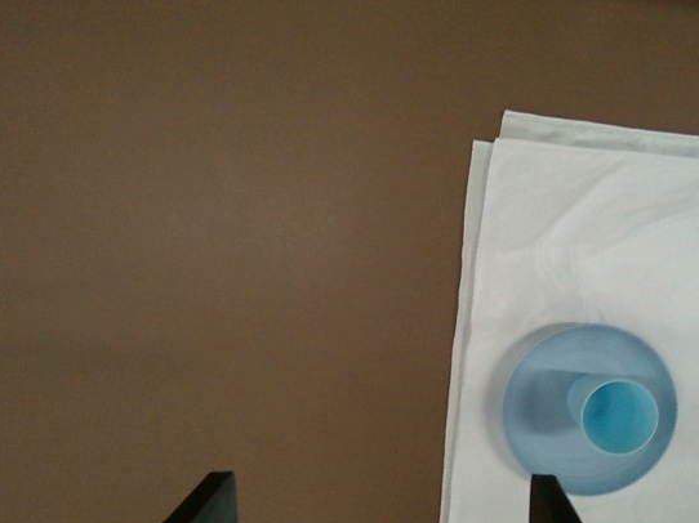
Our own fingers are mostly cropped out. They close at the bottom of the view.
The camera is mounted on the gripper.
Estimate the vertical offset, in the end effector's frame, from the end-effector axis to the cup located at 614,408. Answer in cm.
The up/down move of the end effector in its own frame that lines it up with the cup located at 614,408 is 7.3 centimetres down.
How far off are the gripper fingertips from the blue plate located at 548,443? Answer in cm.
I estimate 44.9 centimetres.
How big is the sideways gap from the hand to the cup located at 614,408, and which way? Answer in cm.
Maybe 22.7 centimetres to the right.
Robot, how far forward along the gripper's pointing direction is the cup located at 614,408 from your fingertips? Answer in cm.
Approximately 37.1 centimetres.
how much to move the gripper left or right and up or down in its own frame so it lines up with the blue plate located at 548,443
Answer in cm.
Move the gripper 16.4 centimetres to the right and 12.2 centimetres down.
